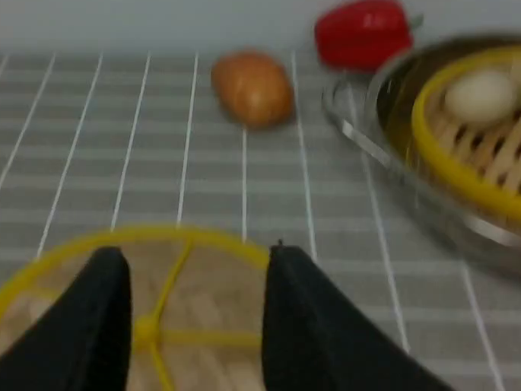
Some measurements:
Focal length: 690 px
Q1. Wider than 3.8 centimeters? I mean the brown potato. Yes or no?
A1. Yes

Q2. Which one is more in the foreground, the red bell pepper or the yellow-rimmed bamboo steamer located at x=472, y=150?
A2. The yellow-rimmed bamboo steamer

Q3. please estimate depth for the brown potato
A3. 54.7 centimeters

